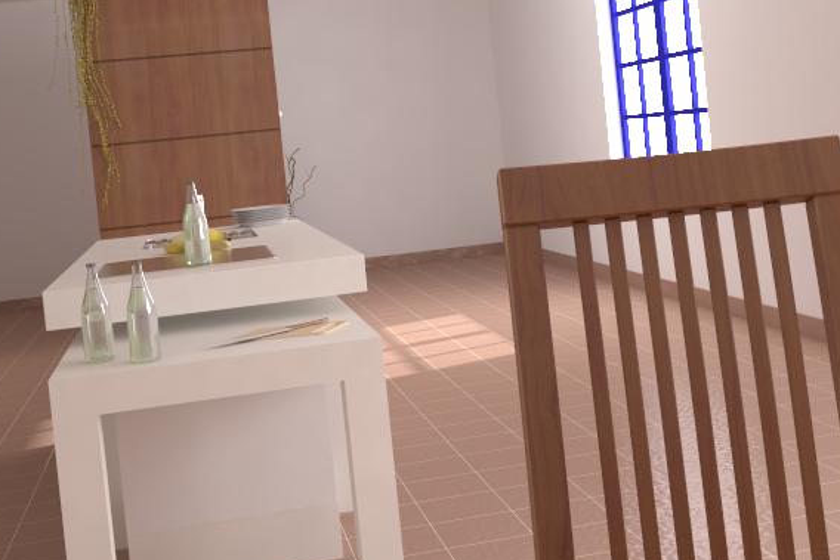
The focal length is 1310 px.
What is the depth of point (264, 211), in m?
5.380
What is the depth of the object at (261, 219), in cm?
539.1
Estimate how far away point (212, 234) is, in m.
4.205
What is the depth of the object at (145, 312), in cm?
301.5
